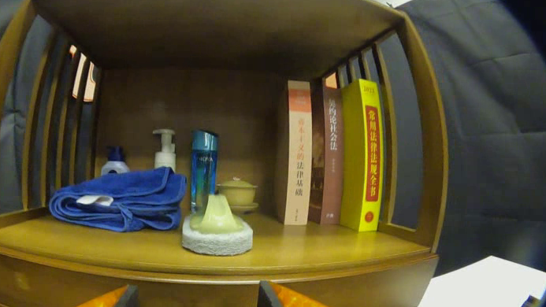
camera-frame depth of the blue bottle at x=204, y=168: 0.51 m
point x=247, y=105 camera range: 0.62 m
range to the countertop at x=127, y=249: 0.21 m
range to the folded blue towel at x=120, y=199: 0.30 m
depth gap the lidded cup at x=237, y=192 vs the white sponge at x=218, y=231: 0.25 m
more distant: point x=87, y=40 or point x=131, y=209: point x=87, y=40
